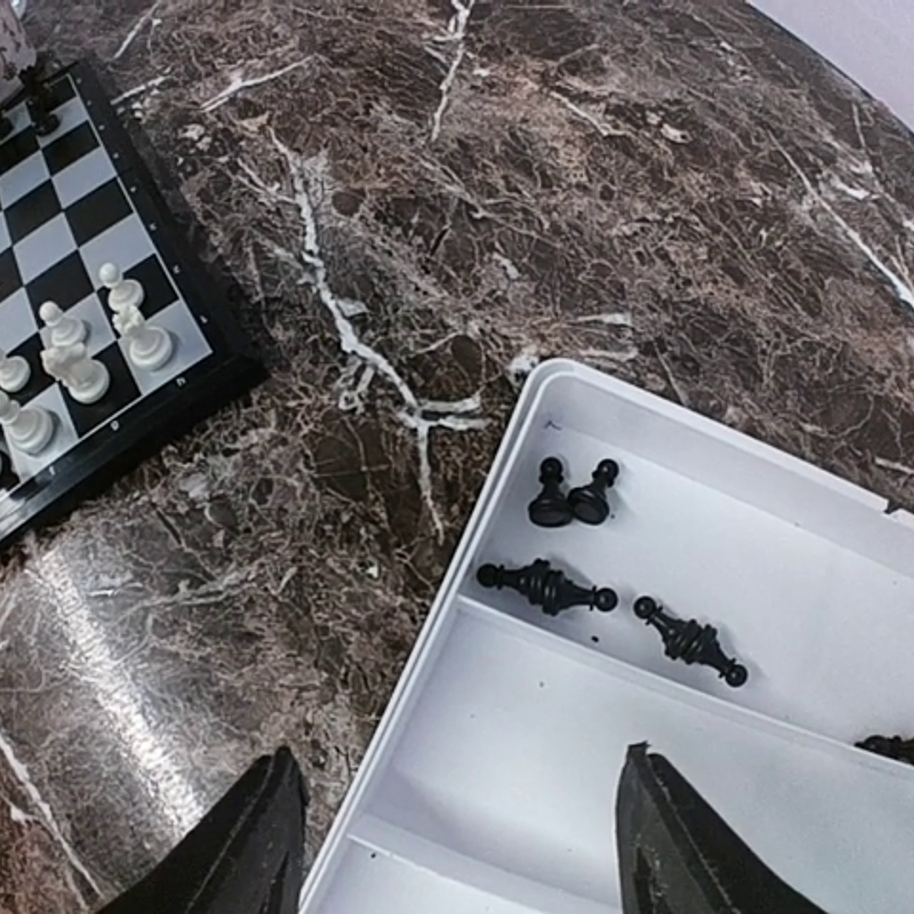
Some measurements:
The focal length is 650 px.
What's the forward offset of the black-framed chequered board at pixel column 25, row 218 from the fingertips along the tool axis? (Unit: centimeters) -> Roughly 23.0 cm
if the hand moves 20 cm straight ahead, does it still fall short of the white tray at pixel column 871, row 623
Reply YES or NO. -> NO
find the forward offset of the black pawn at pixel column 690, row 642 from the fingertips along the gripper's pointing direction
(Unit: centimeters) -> Roughly 9.7 cm
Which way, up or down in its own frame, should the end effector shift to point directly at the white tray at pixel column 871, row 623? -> Down
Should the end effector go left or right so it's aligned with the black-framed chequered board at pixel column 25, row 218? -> Left
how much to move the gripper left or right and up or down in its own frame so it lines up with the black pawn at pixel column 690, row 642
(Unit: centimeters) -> Right 7.8 cm, down 5.8 cm
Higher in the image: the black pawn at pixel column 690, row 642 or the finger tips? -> The black pawn at pixel column 690, row 642
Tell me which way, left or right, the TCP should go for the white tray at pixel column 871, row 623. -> Right
